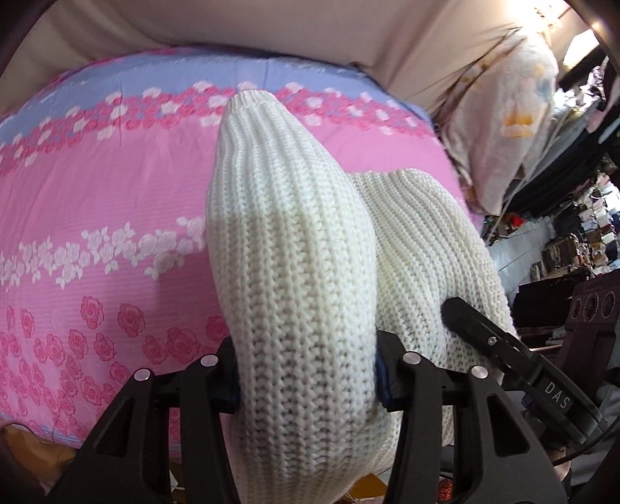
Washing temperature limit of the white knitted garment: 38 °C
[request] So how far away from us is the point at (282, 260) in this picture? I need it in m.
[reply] approx. 0.089 metres
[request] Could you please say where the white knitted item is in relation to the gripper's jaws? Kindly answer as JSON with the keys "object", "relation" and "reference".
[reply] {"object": "white knitted item", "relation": "between", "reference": "gripper jaws"}
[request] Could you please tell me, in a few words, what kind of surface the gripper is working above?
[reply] A bed with a floral cover
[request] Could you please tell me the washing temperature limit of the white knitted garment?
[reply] 38 °C
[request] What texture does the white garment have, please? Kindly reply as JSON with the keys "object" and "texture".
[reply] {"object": "white garment", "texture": "ribbed knit"}
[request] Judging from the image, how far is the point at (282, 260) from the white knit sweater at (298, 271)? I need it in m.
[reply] approx. 0.008 metres
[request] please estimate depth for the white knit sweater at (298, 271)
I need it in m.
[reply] approx. 0.087 metres
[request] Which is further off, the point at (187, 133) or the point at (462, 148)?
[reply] the point at (462, 148)
